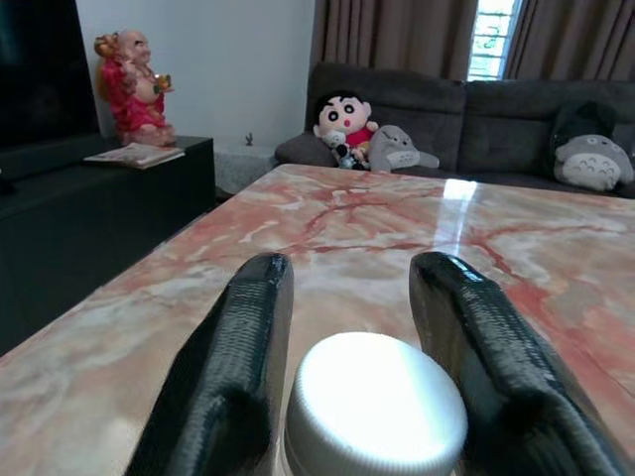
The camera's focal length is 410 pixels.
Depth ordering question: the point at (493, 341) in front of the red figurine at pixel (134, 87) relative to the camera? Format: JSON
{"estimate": true}
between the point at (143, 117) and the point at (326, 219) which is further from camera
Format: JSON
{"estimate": "point at (143, 117)"}
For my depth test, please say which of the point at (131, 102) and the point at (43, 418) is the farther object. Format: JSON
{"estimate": "point at (131, 102)"}
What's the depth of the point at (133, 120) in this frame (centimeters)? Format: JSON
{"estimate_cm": 144.8}
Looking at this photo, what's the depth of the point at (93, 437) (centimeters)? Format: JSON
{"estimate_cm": 20.7}
